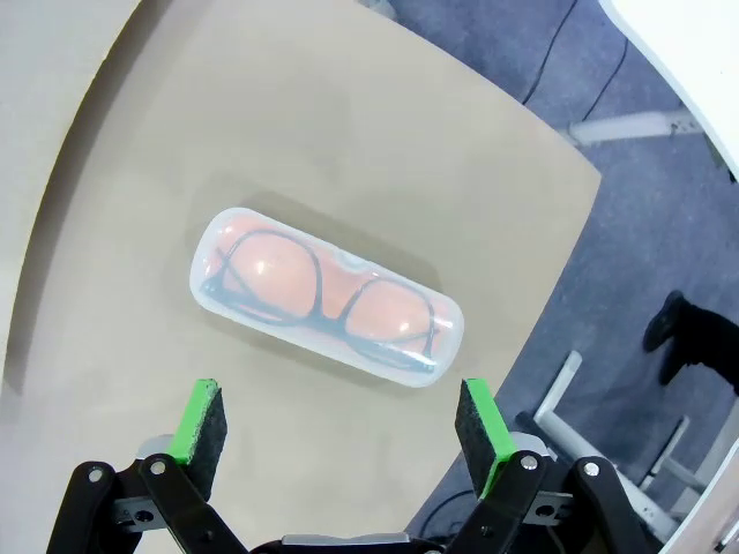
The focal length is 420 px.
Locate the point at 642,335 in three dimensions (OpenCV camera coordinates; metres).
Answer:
(1.104, 0.203, 1.431)

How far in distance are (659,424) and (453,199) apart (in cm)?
200.4

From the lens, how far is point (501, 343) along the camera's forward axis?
29.0 cm

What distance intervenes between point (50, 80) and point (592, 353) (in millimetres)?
1630

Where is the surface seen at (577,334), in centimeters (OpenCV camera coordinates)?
(74.1, 17.5, 135.4)

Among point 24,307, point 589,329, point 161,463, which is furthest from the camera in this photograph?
point 589,329

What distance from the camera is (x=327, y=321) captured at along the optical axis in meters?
0.239

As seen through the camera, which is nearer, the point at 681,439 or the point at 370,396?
the point at 370,396

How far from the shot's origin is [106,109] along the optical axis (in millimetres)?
206

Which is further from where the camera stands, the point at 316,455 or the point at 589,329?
the point at 589,329

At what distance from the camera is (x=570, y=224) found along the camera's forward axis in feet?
0.930

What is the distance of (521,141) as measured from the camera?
0.264m

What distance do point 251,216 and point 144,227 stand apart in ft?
0.233

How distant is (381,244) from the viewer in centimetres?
25.8

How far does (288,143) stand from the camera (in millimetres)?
235

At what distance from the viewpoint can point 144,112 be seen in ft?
0.698

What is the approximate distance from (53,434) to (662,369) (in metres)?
2.004

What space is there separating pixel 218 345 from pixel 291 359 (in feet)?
0.156

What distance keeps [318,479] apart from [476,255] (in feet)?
0.646

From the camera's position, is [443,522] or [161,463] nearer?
[161,463]

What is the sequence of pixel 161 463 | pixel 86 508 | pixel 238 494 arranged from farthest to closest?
pixel 238 494 → pixel 161 463 → pixel 86 508

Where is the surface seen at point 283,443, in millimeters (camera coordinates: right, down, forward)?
(-60, 110, 272)

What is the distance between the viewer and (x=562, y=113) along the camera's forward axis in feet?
3.938
